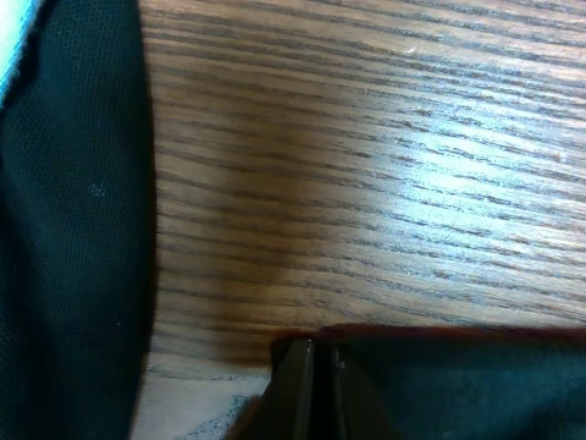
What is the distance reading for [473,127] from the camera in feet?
0.296

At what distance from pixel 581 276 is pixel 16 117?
13.4cm

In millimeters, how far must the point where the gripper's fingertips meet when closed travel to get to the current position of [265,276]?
25

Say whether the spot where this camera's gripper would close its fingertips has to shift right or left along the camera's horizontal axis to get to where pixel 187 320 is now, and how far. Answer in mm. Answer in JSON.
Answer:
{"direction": "left", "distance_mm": 34}

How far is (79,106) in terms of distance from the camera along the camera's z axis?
0.296 feet

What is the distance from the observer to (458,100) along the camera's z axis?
9.0cm

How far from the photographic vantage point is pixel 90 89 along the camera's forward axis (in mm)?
90

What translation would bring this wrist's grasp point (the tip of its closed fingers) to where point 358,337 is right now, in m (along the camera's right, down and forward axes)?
(0.009, -0.004, 0.005)

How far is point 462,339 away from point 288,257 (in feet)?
0.158

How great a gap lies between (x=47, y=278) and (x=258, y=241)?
4.8 centimetres

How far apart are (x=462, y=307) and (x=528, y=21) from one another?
6.9 cm

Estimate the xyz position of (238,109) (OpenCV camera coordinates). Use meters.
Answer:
(-0.013, -0.026, 0.096)

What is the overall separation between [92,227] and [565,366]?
11.8 centimetres

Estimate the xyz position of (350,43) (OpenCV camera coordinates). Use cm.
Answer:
(1.4, -4.1, 9.1)

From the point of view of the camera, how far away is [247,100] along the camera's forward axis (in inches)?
3.76

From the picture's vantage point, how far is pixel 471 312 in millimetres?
95

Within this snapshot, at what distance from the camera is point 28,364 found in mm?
93

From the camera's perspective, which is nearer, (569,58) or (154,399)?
(569,58)

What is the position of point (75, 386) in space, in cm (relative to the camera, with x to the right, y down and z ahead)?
(-5.1, 3.9, 9.7)

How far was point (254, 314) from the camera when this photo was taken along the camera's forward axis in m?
0.101

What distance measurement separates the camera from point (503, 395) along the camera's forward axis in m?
0.096

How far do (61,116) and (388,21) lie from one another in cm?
7.6

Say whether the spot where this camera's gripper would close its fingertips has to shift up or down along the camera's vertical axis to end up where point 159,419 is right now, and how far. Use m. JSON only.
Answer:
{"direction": "down", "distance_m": 0.019}
